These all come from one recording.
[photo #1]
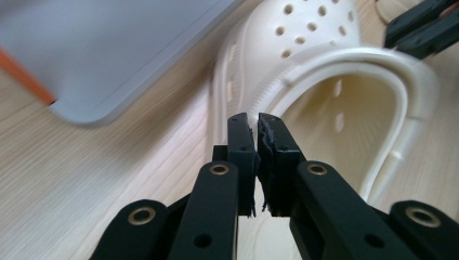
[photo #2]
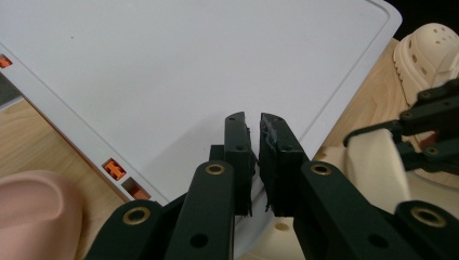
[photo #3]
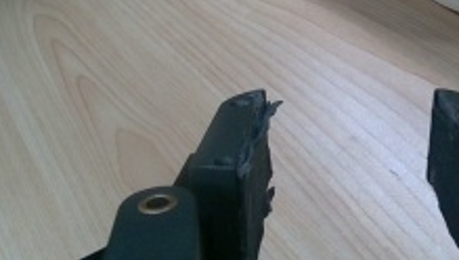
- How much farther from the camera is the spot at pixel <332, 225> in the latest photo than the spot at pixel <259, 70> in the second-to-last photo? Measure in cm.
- 5 cm
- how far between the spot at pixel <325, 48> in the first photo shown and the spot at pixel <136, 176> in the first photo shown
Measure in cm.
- approx. 15 cm
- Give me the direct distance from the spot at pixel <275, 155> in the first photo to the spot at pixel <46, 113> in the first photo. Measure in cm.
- approx. 17 cm
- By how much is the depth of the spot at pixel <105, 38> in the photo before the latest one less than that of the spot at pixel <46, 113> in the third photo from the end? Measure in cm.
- 3 cm
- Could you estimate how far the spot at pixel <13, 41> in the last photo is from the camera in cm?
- approx. 35 cm
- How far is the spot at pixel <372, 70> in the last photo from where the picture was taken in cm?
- approx. 21 cm
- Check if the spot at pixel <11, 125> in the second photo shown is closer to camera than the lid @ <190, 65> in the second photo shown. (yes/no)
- no
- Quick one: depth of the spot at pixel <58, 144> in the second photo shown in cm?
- approx. 27 cm
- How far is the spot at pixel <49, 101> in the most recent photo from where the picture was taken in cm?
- approx. 30 cm
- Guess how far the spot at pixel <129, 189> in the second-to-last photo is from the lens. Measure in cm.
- approx. 9 cm
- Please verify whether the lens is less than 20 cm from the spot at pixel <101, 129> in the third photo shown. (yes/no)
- no
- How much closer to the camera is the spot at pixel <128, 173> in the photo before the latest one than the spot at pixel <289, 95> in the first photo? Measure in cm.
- 3 cm
